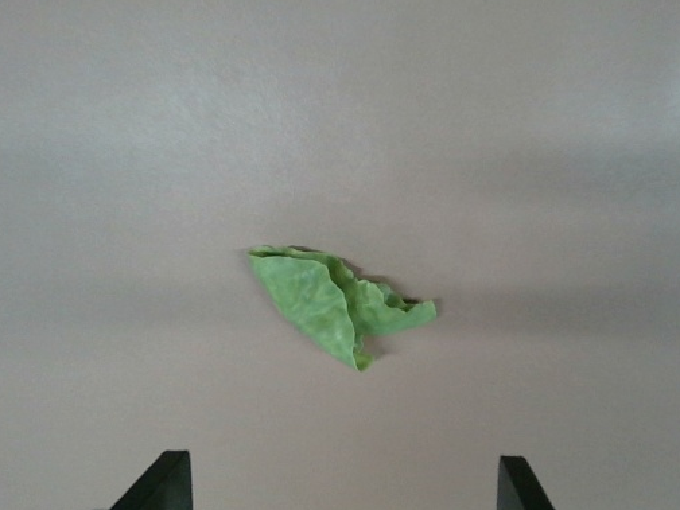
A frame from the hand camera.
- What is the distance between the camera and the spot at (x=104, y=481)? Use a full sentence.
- The range from the camera to the spot at (x=104, y=481) is 0.417 m.
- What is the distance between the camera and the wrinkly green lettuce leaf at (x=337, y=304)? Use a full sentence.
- The range from the camera to the wrinkly green lettuce leaf at (x=337, y=304) is 0.358 m.
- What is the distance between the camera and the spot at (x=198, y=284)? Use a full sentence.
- The range from the camera to the spot at (x=198, y=284) is 0.374 m.
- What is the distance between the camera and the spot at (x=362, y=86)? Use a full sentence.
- The range from the camera to the spot at (x=362, y=86) is 0.334 m.
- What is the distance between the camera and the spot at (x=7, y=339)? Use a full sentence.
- The range from the camera to the spot at (x=7, y=339) is 0.401 m.
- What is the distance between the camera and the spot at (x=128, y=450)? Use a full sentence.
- The range from the camera to the spot at (x=128, y=450) is 0.408 m.
